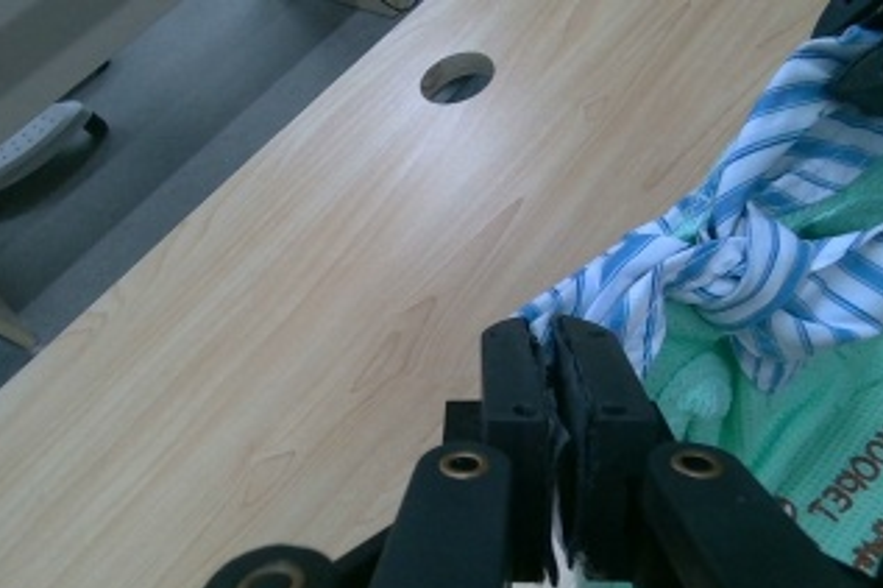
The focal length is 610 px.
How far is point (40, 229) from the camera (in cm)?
135.4
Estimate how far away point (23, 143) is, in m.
1.386
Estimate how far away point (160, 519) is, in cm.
27.6
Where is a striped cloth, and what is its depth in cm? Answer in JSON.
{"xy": [800, 296], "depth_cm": 12.6}
